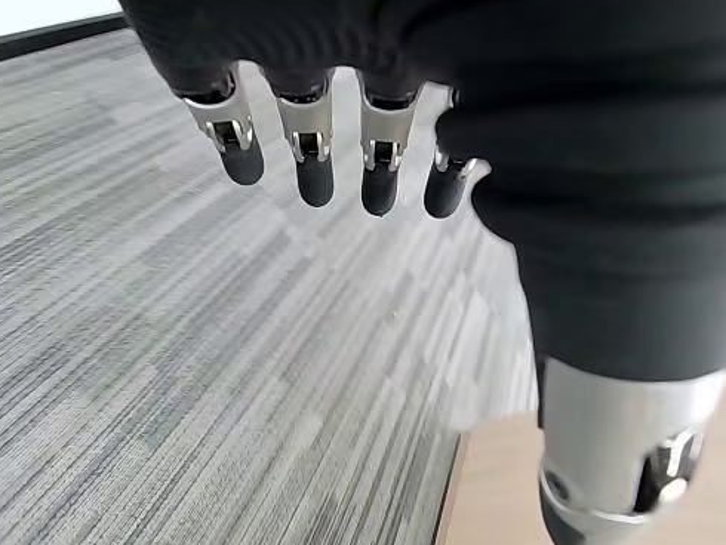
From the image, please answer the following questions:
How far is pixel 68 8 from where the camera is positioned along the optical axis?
814 millimetres

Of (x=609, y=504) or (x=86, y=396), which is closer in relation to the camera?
(x=609, y=504)

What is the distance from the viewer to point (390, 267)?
1243mm

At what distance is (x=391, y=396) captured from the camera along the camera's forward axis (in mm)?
1031

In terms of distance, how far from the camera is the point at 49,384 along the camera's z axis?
0.593 m

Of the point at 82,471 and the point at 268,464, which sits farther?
the point at 268,464

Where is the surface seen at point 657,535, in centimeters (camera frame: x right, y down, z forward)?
(42.8, 38.4, 66.1)

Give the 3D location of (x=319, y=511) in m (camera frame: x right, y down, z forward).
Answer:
(-0.077, 0.422, 0.779)

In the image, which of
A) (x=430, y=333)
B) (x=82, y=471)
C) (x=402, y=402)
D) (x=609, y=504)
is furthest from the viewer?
(x=430, y=333)

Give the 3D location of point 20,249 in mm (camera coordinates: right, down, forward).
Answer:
(-483, -32, 645)

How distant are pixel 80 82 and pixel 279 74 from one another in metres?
0.920

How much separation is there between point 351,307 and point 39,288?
2.004ft

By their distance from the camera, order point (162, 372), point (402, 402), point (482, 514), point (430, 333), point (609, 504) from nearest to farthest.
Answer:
point (609, 504)
point (162, 372)
point (482, 514)
point (402, 402)
point (430, 333)

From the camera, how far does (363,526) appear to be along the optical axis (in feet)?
2.718

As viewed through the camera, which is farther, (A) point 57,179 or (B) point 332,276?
(B) point 332,276

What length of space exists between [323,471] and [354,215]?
66.3 centimetres

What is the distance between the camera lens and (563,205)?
2.34 inches

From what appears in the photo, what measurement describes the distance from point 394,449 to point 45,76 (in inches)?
37.23

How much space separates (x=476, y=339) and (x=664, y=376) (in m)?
1.374

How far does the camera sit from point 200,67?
95mm

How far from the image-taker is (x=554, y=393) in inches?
3.05

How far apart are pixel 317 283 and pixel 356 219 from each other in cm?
27.2

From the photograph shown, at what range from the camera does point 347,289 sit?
3.571ft
